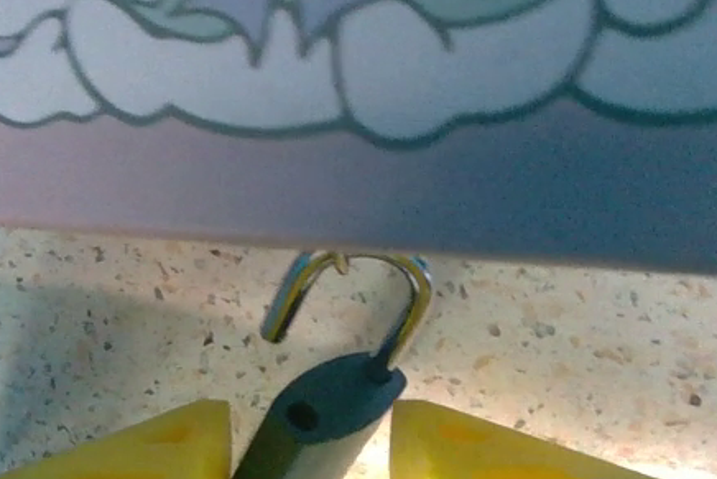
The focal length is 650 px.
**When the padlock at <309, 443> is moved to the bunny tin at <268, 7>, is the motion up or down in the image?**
Up.

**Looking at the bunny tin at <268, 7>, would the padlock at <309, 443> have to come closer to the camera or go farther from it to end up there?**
Closer.

